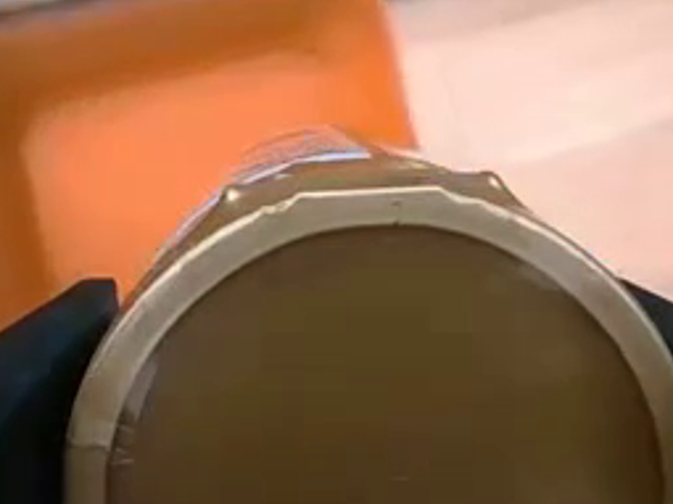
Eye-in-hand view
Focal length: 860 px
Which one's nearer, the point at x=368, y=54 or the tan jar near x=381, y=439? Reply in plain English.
Between the point at x=368, y=54 and the tan jar near x=381, y=439, the one that comes first in depth is the tan jar near x=381, y=439.
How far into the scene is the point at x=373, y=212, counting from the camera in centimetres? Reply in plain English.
The point at x=373, y=212 has a depth from the camera of 8.0 centimeters.
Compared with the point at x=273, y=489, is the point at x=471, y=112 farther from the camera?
Yep
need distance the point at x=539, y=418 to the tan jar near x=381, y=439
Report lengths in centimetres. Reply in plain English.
As the crow flies, the point at x=539, y=418 to the tan jar near x=381, y=439 is 1.5 centimeters.
